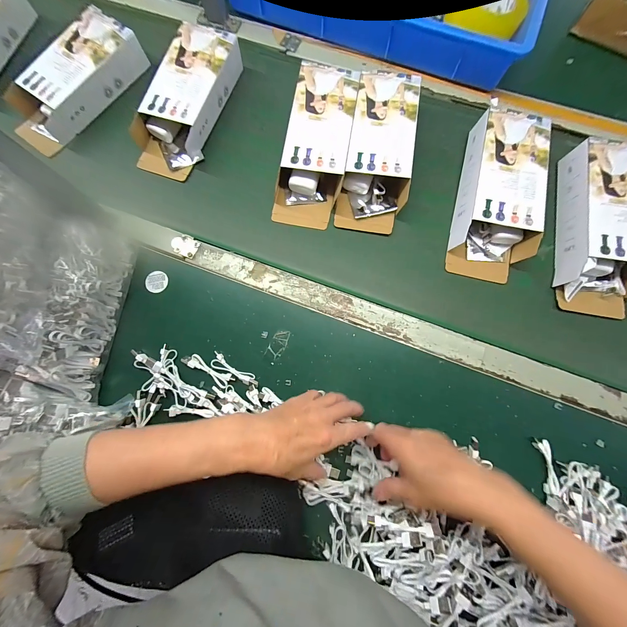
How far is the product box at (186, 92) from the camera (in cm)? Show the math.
Edge pixels: (217, 28), (153, 173)
Actual size ≈ 27.0 cm
Size in the image = √((217 - 153)² + (173 - 28)²) = 158 px
Focal length ≈ 270 px
Distance from the camera = focal length × actual size / size in the image = 270 × 27.0 / 158 = 46.1 cm
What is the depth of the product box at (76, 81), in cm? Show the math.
Edge pixels: (19, 136), (127, 27)
Actual size ≈ 26.9 cm
Size in the image = √((127 - 19)² + (136 - 27)²) = 153 px
Distance from the camera = focal length × actual size / size in the image = 270 × 26.9 / 153 = 47.5 cm
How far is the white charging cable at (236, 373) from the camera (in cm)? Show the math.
Edge pixels: (214, 358), (257, 386)
Actual size ≈ 7.4 cm
Size in the image = √((257 - 214)² + (386 - 358)²) = 51 px
Distance from the camera = focal length × actual size / size in the image = 270 × 7.4 / 51 = 39.2 cm
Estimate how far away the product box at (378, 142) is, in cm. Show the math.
Edge pixels: (392, 71), (366, 232)
Actual size ≈ 26.3 cm
Size in the image = √((392 - 366)² + (232 - 71)²) = 163 px
Distance from the camera = focal length × actual size / size in the image = 270 × 26.3 / 163 = 43.6 cm
